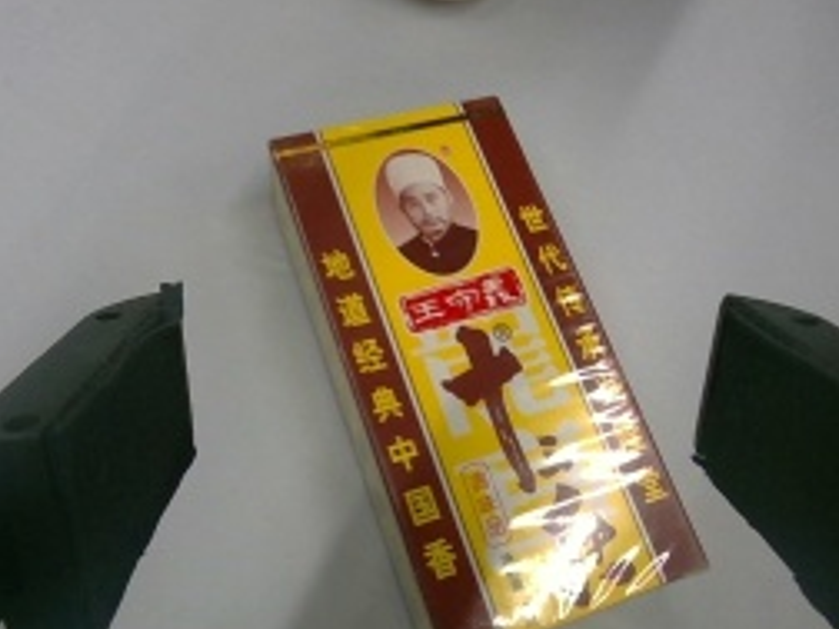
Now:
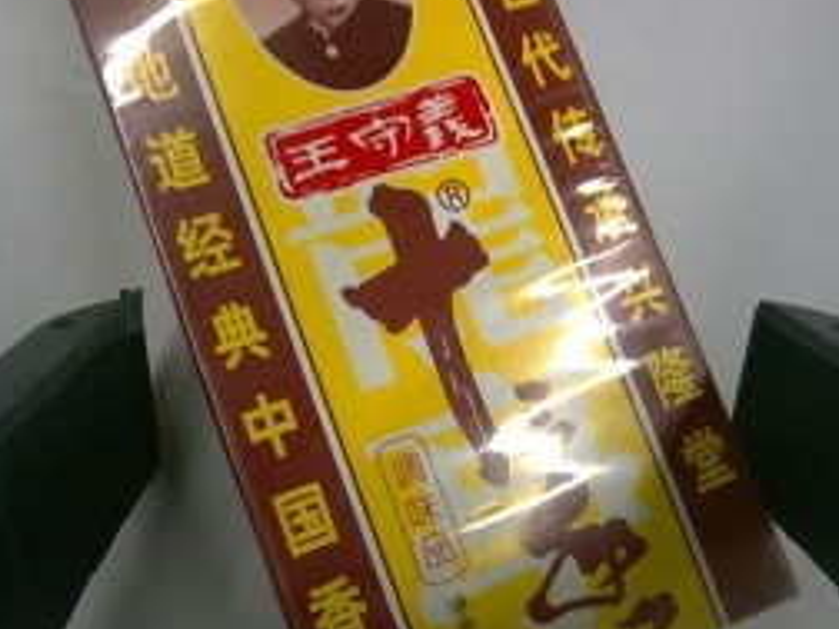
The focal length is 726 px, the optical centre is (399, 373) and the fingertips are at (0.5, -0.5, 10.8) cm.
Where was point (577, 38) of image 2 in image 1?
[571, 247]
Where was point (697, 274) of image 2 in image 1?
[651, 384]
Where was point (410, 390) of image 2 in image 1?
[479, 437]
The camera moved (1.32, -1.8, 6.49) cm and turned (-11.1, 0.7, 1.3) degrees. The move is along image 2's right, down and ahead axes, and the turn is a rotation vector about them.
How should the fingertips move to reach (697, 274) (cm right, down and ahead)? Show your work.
Match in image 1: (651, 384)
Lens distortion: small
Without the rotation = (651, 384) rotated by (11.1, -0.7, -1.3) degrees = (644, 236)
Parallax in x = 644 - 697 = -53 px
Pixels from centre = 644 - 399 = 245 px
Depth = (focal length · move right - pixels from centre · move ahead) / parallax = (726 · 1.32 - 245 · 6.49) / (-53) = (958.32 - 1590.05) / (-53) = -631.73 / (-53) = 11.9 cm
Right of the camera = (x - centre x) · depth / focal length = (697 - 399) · 11.9 / 726 = 4.9 cm
Down from the camera = (y - centre y) · depth / focal length = (274 - 373) · 11.9 / 726 = -1.6 cm
Offset = (right, down, depth) - fingertips = (4.9, -1.6, 11.9) - (0.5, -0.5, 10.8) = (4.4, -1.1, 1.1) cm
Would closing now pinch that exact spot? maybe
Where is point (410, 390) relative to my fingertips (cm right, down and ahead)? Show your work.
Match in image 1: (479, 437)
Lens distortion: small
Without the rotation = (479, 437) rotated by (11.1, -0.7, -1.3) degrees = (470, 294)
Parallax in y = 294 - 390 = -96 px
Pixels from centre = 294 - 373 = -79 px
Depth = (focal length · move down - pixels from centre · move ahead) / parallax = (726 · (-1.8) - (-79) · 6.49) / (-96) = (-1306.8 - (-512.71)) / (-96) = -794.09 / (-96) = 8.3 cm
Right of the camera = (x - centre x) · depth / focal length = (410 - 399) · 8.3 / 726 = 0.1 cm
Down from the camera = (y - centre y) · depth / focal length = (390 - 373) · 8.3 / 726 = 0.2 cm
Offset = (right, down, depth) - fingertips = (0.1, 0.2, 8.3) - (0.5, -0.5, 10.8) = (-0.4, 0.7, -2.5) cm
Would closing now pinch that exact spot? maybe
